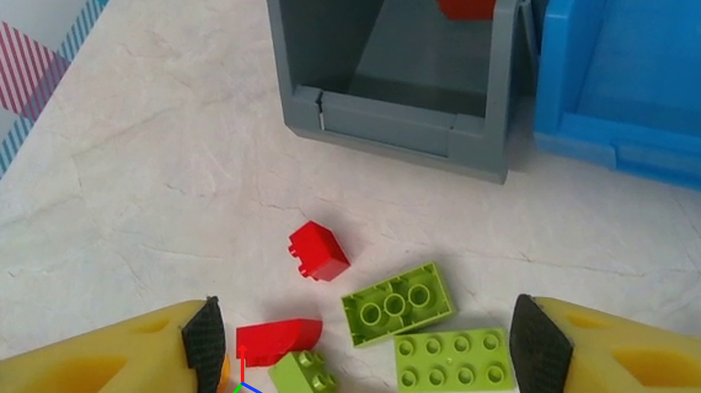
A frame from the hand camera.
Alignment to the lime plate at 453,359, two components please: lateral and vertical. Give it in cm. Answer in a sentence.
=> The in-plane displacement between the gripper axis and the lime plate at 453,359 amounts to 5.1 cm right and 15.4 cm down.
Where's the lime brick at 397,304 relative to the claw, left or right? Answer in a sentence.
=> Measured against the claw, the lime brick at 397,304 lies right.
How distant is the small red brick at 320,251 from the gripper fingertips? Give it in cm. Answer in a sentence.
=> The small red brick at 320,251 lies roughly 22.2 cm from the fingertips.
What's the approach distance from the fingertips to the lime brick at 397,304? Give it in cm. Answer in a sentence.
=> The gripper's remaining advance to be level with the lime brick at 397,304 is 15.2 cm.
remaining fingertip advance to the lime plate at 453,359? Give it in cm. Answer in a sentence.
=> Moving straight along its axis, the tool tip reaches the level of the lime plate at 453,359 after 11.9 cm.
